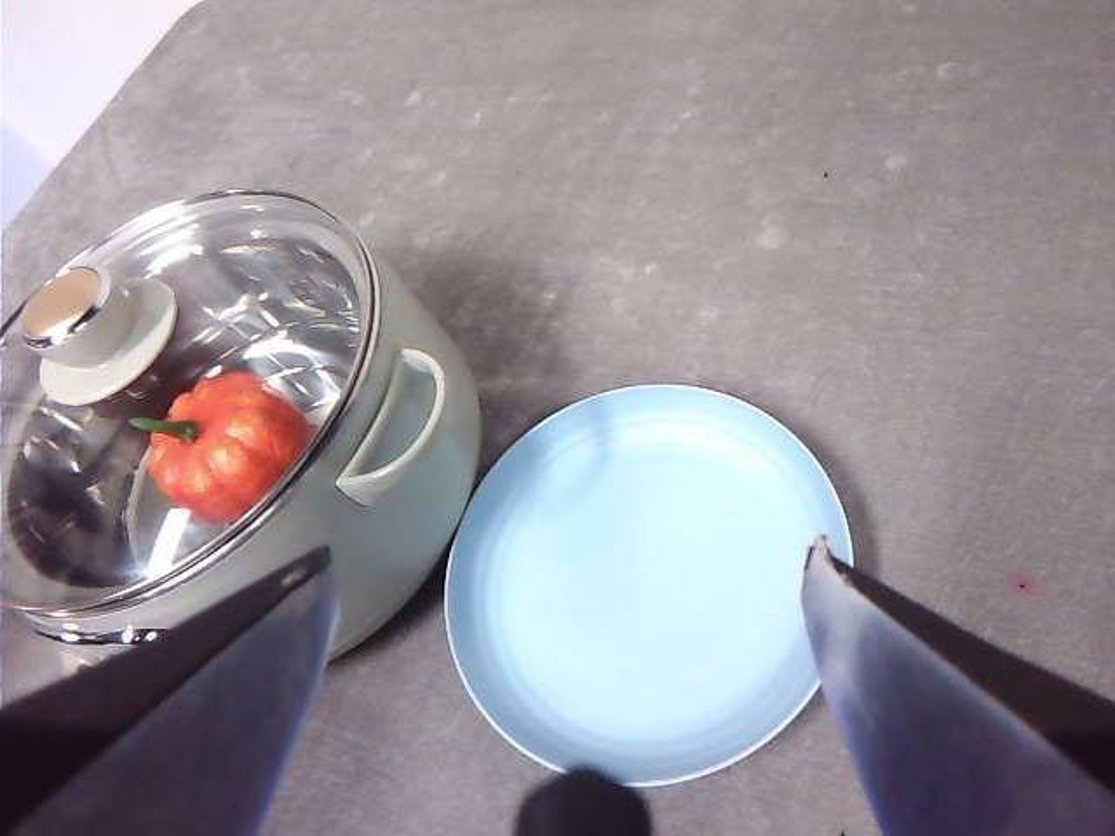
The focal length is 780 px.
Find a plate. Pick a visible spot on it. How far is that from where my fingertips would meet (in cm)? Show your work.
Where the fingertips would meet: at (571, 567), depth ≈ 13.4 cm
Plate: at (645, 584), depth ≈ 39.4 cm
Ahead = object depth − fingertip depth = 39.4 − 13.4 = 26.0 cm
Right of the fingertips ≈ 3.7 cm
Down from the fingertips ≈ 5.9 cm
Straight-line distance = √(ahead² + right² + down²) = √(26.0² + 3.7² + 5.9²) = 26.9 cm
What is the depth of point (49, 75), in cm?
109.3
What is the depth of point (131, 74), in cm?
91.3
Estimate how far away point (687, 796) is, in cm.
34.2
